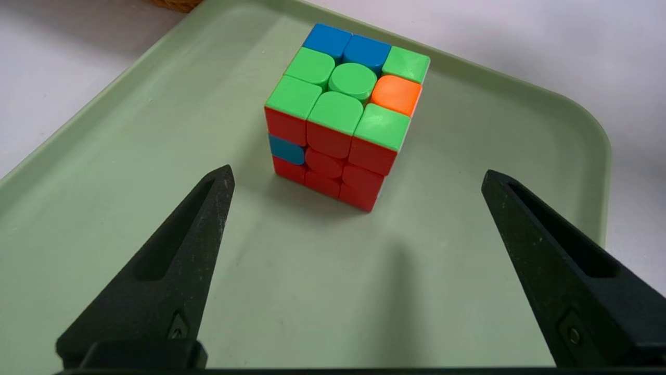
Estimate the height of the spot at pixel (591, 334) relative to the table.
Its height is 8.4 centimeters.
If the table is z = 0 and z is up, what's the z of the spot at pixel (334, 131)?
Its height is 5.7 centimeters.
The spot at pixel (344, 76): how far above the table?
Its height is 5.8 centimeters.
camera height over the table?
It's 15.8 centimeters up.
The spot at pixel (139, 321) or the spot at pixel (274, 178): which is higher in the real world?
It's the spot at pixel (139, 321).
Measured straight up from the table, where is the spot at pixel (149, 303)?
Its height is 8.6 centimeters.
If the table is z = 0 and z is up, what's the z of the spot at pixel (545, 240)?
It's 7.8 centimeters up.
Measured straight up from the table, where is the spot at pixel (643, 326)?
It's 9.2 centimeters up.
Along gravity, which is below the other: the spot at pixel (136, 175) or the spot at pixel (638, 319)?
The spot at pixel (136, 175) is lower.
